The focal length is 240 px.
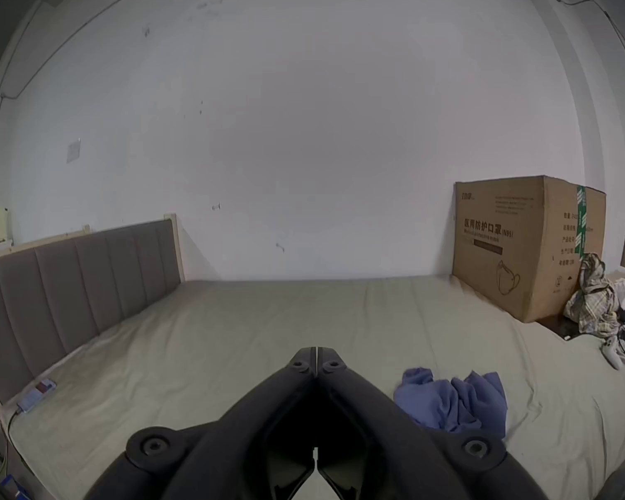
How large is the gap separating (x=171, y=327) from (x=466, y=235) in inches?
51.57

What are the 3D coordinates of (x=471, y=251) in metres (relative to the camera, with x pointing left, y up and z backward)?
(-0.743, -0.009, -0.942)

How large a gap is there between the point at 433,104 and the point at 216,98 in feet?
3.723

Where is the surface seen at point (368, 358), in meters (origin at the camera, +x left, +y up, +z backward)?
(-0.138, -0.270, -0.532)

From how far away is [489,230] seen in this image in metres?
0.794

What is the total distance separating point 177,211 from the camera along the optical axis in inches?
45.38

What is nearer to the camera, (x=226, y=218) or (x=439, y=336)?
(x=439, y=336)

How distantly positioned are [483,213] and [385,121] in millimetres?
633

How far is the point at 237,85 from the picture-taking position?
0.997 m

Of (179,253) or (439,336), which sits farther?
(179,253)

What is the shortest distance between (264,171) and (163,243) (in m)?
0.623

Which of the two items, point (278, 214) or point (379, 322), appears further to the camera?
point (278, 214)

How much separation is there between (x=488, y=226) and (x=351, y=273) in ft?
2.263

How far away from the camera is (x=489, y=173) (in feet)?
3.300

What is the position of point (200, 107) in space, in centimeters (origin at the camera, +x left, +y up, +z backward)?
(60.8, 76.9, -103.0)

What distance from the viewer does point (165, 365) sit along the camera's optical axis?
0.483m

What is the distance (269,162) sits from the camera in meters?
1.081

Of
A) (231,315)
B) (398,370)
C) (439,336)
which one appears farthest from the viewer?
(231,315)

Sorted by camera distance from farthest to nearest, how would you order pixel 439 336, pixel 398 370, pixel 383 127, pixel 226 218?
pixel 226 218
pixel 383 127
pixel 439 336
pixel 398 370

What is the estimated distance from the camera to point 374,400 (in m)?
0.067

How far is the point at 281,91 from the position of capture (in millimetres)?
996

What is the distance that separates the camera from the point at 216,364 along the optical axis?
51.1 centimetres

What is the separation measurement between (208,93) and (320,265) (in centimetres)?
111.7
